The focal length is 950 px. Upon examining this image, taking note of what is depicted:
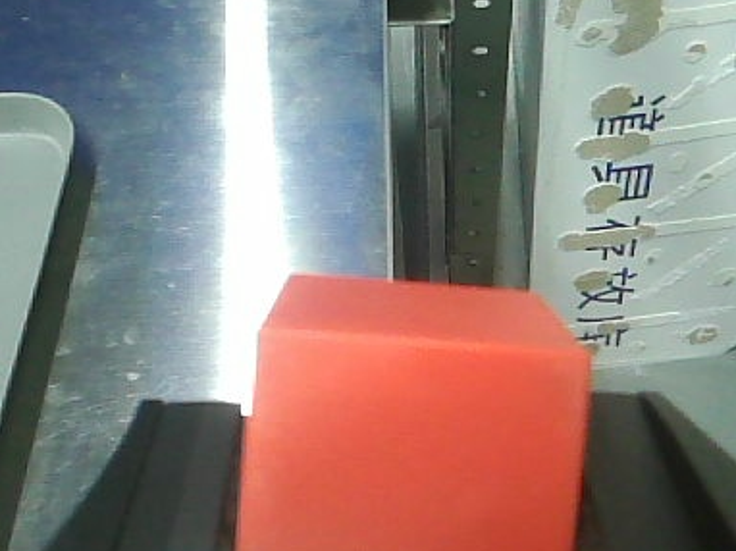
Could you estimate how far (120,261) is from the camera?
1.219ft

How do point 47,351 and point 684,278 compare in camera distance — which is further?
point 684,278

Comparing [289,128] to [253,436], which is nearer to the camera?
[253,436]

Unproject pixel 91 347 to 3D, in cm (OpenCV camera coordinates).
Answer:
(-9.9, 2.6, 34.9)

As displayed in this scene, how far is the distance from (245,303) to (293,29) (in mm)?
159

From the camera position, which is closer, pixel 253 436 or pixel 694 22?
pixel 253 436

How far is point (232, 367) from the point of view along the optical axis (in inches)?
13.47

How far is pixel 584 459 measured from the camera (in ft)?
0.317

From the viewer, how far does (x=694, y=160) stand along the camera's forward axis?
0.939 metres

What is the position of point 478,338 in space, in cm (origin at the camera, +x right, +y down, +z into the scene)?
(1.1, 0.6, 9.3)

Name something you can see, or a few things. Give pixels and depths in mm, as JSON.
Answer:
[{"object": "perforated steel post", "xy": [476, 27], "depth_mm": 761}, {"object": "white sign", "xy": [727, 122], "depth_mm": 903}, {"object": "red block", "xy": [419, 471], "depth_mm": 93}]

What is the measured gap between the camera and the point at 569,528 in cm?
9.4

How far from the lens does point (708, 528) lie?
86 mm

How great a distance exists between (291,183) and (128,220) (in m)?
0.067

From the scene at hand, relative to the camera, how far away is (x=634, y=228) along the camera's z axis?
3.304 ft

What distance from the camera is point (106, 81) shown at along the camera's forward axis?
0.435 meters

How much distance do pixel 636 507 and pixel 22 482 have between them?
0.885 feet

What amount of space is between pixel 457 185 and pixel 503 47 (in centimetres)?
16.7
